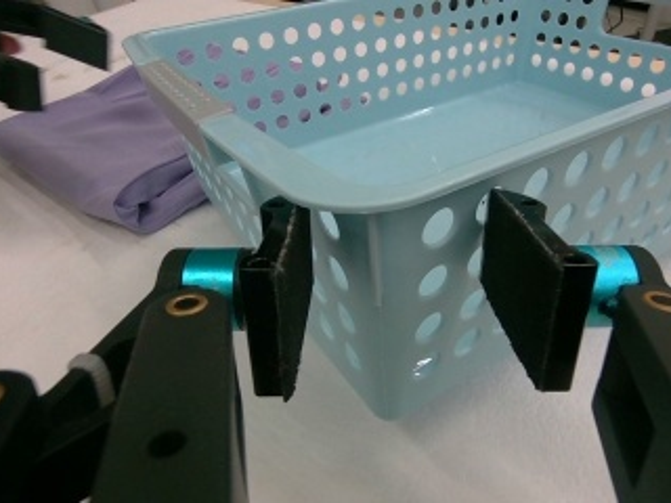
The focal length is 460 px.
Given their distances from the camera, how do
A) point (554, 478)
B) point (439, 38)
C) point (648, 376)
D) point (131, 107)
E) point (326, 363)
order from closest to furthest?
1. point (648, 376)
2. point (554, 478)
3. point (326, 363)
4. point (439, 38)
5. point (131, 107)

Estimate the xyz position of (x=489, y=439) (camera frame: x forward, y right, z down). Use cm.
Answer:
(16.4, 5.7, 6.9)

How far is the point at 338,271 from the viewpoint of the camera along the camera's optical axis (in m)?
0.118

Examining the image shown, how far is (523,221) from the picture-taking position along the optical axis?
0.084 metres

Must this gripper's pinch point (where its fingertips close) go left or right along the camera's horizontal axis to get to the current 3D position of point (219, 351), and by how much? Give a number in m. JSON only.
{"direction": "left", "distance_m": 0.031}

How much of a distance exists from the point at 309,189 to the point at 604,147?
0.084 meters

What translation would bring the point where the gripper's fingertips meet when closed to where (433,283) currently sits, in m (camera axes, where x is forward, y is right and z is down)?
(-0.004, 0.008, 0.001)

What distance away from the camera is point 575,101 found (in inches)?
12.48

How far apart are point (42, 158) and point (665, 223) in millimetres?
373

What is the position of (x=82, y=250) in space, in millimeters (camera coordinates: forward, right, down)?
(272, -146, -1)

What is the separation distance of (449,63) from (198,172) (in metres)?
0.186

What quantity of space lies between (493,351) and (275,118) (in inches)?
7.46

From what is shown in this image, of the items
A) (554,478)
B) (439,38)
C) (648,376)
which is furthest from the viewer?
(439,38)

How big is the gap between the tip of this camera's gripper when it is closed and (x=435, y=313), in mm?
16

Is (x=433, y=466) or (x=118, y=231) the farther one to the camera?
(x=118, y=231)

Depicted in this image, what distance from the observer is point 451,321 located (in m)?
0.127

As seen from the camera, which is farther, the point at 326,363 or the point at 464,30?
the point at 464,30

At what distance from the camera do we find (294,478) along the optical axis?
164 millimetres

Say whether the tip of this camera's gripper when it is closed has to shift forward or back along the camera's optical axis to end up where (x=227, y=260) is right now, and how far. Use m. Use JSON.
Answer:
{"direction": "back", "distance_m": 0.030}

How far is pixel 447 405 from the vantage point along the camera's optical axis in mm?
176

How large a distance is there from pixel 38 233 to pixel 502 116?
0.312 meters

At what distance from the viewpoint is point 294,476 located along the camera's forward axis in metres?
0.164

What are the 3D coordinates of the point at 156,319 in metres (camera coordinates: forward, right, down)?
(0.067, -0.026, 0.010)

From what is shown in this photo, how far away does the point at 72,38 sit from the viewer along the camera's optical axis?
279 millimetres

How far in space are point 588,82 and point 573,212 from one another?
0.226 metres

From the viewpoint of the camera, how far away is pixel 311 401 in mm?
185

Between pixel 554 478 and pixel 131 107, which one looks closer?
pixel 554 478
